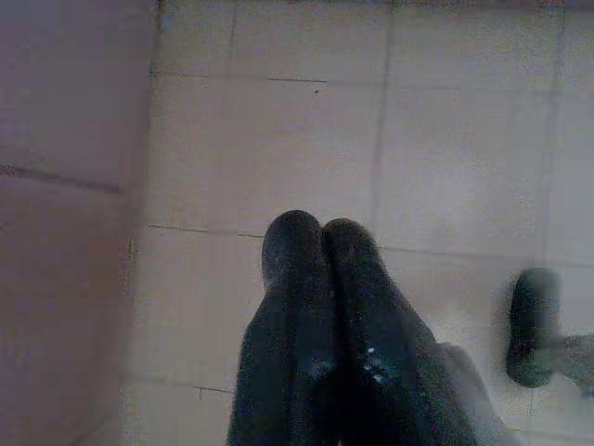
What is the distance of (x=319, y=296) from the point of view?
0.214 feet

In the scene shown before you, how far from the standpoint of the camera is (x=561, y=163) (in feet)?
2.038

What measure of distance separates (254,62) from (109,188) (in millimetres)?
337

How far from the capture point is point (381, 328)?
6.1cm

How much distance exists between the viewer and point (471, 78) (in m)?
0.636

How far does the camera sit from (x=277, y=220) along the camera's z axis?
9.7cm

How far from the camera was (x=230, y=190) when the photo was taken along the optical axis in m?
0.690

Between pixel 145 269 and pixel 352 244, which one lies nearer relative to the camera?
pixel 352 244

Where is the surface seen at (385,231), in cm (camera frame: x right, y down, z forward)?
(14.9, 1.8, 65.4)

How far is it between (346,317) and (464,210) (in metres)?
0.637

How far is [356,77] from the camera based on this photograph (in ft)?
2.173

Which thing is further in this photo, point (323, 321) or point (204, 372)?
point (204, 372)

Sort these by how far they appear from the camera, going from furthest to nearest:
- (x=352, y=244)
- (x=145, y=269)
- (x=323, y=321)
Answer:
(x=145, y=269)
(x=352, y=244)
(x=323, y=321)

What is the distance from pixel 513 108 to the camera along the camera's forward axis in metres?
0.630

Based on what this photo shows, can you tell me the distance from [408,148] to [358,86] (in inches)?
5.52

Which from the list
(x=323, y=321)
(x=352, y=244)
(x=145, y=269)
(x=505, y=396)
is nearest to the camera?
(x=323, y=321)

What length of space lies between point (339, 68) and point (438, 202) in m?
0.294

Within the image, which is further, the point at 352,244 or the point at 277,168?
the point at 277,168

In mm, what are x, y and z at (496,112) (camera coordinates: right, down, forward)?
(334, -185, 634)

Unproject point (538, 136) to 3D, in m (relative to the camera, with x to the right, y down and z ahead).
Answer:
(0.401, -0.143, 0.625)

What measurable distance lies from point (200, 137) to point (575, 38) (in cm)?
66.3

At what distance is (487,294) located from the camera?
631 mm
